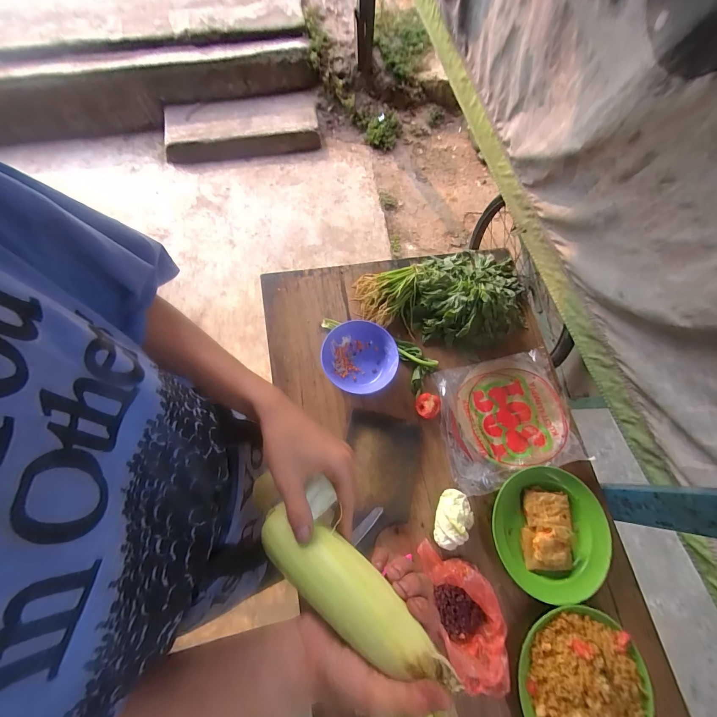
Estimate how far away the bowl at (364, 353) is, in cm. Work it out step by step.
Edge pixels: (319, 357), (399, 357)
True size ≈ 15.5 cm
Size in pixels = 399 − 319 = 80 px
Focal length ≈ 330 px
Distance from the camera = focal length × true size / size in pixels = 330 × 15.5 / 80 = 63.9 cm
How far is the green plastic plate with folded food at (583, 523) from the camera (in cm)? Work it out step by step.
Edge pixels: (553, 467), (553, 605)
True size ≈ 24.9 cm
Size in pixels = 605 − 467 = 138 px
Distance from the camera = focal length × true size / size in pixels = 330 × 24.9 / 138 = 59.5 cm
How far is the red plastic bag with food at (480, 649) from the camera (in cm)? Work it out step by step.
Edge pixels: (427, 539), (475, 695)
True size ≈ 25.7 cm
Size in pixels = √((475 − 427)² + (695 − 539)²) = 163 px
Distance from the camera = focal length × true size / size in pixels = 330 × 25.7 / 163 = 52.0 cm
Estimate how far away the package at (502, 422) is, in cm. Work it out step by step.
Edge pixels: (444, 442), (565, 398)
True size ≈ 25.5 cm
Size in pixels = √((565 − 444)² + (442 − 398)²) = 129 px
Distance from the camera = focal length × true size / size in pixels = 330 × 25.5 / 129 = 65.2 cm
